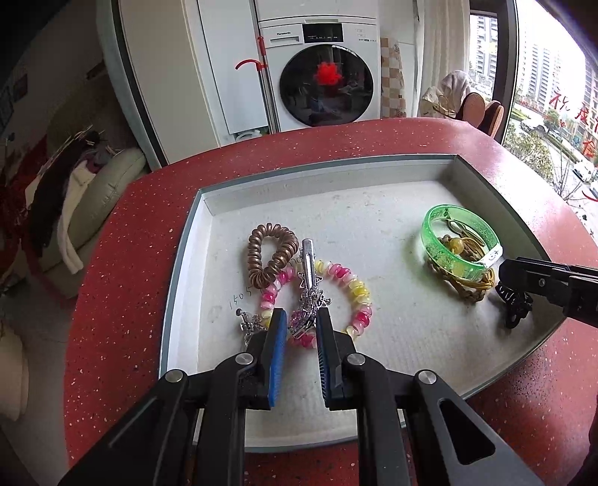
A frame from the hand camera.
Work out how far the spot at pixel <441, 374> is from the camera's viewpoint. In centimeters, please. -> 10.9 cm
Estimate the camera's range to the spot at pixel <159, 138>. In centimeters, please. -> 75.7 cm
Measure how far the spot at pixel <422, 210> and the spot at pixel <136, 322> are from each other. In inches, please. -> 11.2 in
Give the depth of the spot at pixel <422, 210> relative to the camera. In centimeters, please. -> 19.8 cm
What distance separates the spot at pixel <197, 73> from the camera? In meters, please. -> 0.590 m
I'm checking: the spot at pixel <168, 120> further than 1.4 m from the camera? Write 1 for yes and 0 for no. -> 0
